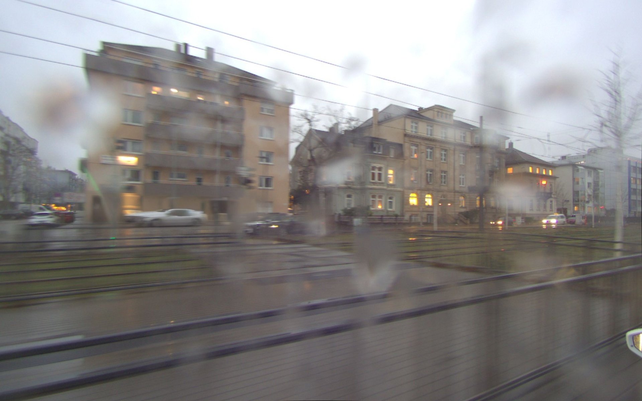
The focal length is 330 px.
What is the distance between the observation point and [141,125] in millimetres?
32431

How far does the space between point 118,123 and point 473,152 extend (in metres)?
54.4

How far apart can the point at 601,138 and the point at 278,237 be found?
44.0 feet

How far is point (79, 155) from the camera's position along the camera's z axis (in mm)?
36907

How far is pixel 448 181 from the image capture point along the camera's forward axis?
56906mm

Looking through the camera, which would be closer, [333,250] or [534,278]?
[534,278]

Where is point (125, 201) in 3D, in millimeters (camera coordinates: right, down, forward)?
(-21189, -203, 35224)

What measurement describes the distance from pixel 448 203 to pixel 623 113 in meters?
50.3

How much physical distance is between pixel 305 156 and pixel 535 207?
5389 centimetres

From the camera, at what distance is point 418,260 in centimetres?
1035

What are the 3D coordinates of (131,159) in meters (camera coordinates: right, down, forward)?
(-18.58, -4.04, 31.87)

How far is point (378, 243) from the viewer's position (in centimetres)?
1502

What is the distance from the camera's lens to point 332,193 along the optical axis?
145 feet

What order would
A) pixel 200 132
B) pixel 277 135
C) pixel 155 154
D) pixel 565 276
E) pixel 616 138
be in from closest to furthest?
pixel 565 276, pixel 616 138, pixel 155 154, pixel 200 132, pixel 277 135

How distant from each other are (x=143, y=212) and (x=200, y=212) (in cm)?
538

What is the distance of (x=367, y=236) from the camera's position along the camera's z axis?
17975 millimetres

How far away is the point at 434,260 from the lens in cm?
887

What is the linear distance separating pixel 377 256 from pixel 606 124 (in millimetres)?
6857

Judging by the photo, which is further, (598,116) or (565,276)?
(598,116)

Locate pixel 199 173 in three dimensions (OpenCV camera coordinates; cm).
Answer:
(-1337, -301, 3539)

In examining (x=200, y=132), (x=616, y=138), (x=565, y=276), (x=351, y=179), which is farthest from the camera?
(x=351, y=179)

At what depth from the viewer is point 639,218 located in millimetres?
52813
